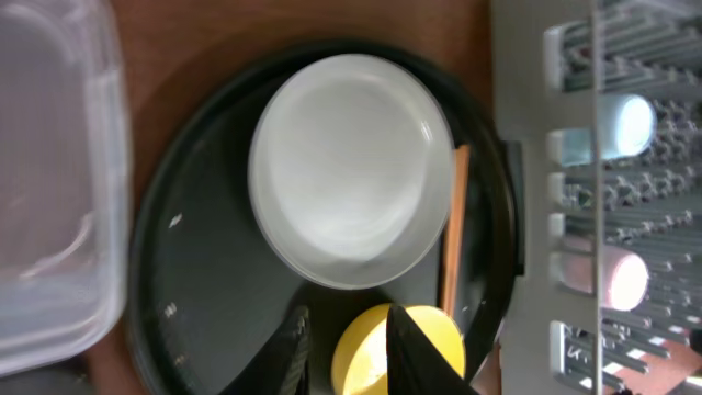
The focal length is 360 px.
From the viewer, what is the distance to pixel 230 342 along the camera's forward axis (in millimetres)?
266

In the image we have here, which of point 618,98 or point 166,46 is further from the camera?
point 618,98

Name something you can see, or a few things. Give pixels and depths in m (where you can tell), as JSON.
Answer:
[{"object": "pale round plate", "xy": [349, 170], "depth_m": 0.305}, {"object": "clear tub", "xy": [55, 165]}, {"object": "yellow bowl", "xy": [362, 342], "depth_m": 0.271}, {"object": "pink cup", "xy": [614, 277], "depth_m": 0.333}, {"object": "blue cup", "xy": [631, 124], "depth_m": 0.328}, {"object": "grey rack", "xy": [548, 110], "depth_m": 0.346}]

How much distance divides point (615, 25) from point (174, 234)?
0.458 metres

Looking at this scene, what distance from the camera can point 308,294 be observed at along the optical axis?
11.60 inches

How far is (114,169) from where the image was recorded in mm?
224

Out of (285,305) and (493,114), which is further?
(493,114)

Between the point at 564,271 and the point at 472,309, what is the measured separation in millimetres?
100

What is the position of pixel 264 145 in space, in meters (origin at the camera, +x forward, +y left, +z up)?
(0.264, 0.064, 0.039)

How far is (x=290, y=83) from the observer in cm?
26.1

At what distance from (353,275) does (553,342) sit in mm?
229

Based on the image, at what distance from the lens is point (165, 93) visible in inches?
9.43

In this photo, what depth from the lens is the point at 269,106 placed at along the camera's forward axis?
0.255 metres

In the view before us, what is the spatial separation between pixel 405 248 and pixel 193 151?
0.637ft

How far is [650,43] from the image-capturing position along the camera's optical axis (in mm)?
404

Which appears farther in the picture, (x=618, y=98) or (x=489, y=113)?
(x=489, y=113)

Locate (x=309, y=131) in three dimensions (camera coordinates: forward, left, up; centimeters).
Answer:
(28.7, 3.4, 5.4)

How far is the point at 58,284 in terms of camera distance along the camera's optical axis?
0.209m
